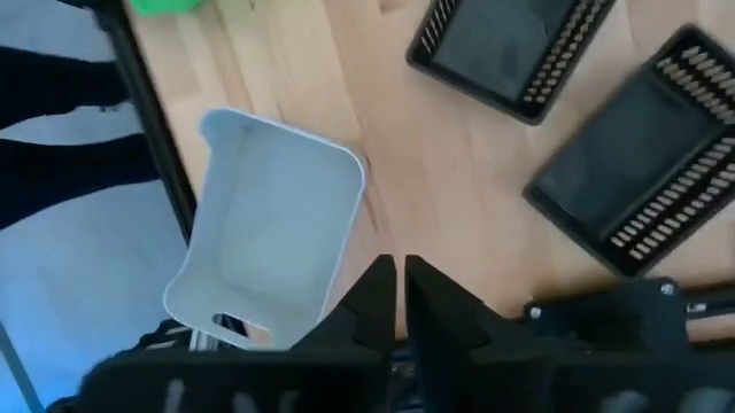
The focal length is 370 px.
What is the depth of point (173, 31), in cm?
36.2
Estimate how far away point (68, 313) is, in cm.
126.3
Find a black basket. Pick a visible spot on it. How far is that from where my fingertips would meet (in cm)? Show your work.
Where the fingertips would meet: pixel (402, 269), depth ≈ 10.9 cm
Black basket: pixel (634, 184), depth ≈ 29.5 cm
Forward = object depth − fingertip depth = 29.5 − 10.9 = 18.6 cm
Right of the fingertips ≈ 20.3 cm
Down from the fingertips ≈ -3.5 cm
Straight-line distance = √(forward² + right² + down²) = √(18.6² + 20.3² + (-3.5)²) = 27.8 cm
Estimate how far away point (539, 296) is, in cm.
33.9
